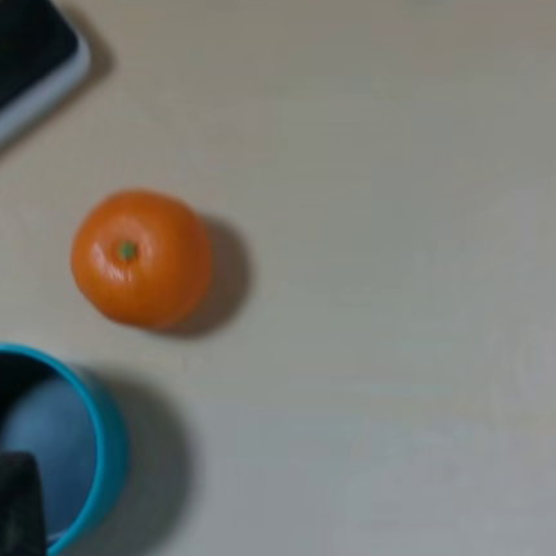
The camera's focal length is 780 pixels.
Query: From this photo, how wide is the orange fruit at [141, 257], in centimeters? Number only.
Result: 7.5
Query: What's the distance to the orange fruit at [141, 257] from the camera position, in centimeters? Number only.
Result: 40.4
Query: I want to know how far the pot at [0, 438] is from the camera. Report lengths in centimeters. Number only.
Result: 45.6
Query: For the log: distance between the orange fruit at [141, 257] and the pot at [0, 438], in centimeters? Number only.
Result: 14.6
